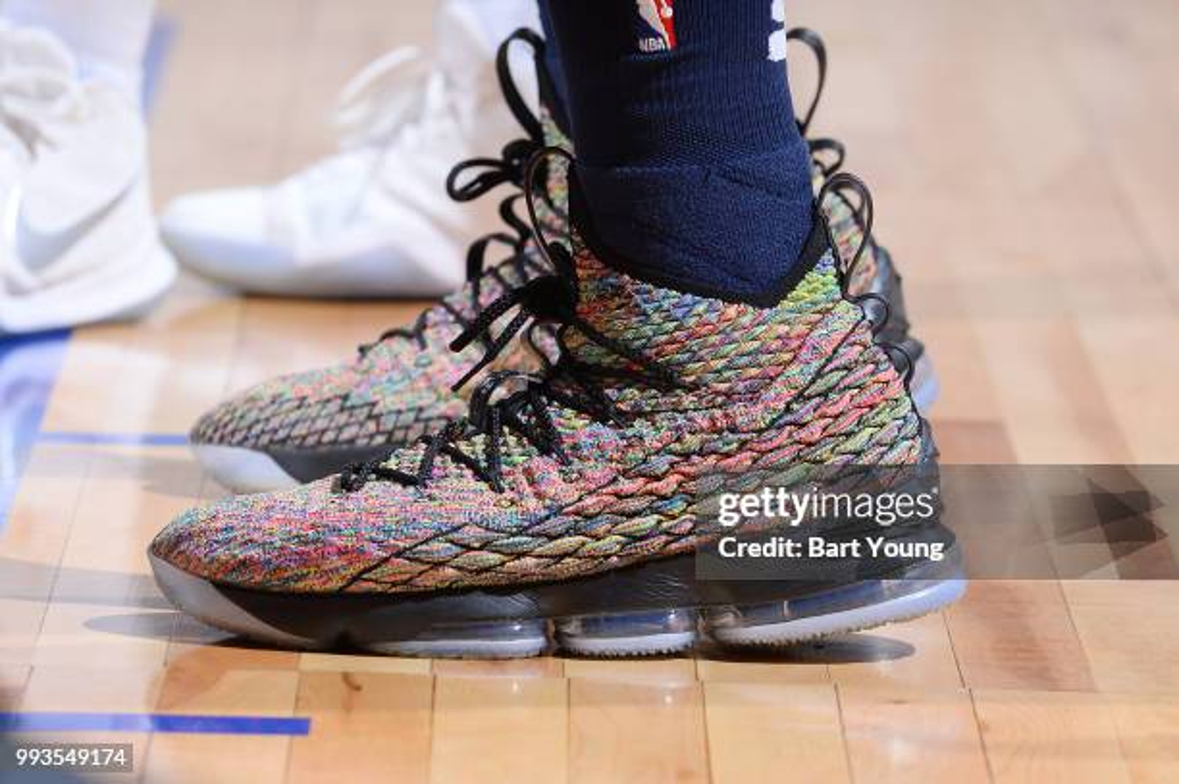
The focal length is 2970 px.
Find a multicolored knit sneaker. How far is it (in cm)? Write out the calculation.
Position in the image: (594, 486)
Opposite edges: (166, 590), (912, 411)
Size in the image = √((912 − 166)² + (590 − 411)²) = 767 px
Physical size ≈ 31.0 cm
Depth = focal length × physical size / size in the image = 2970 × 31.0 / 767 = 120.0 cm
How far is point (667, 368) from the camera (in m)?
1.193
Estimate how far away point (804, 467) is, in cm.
119.1
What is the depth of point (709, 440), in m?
1.189
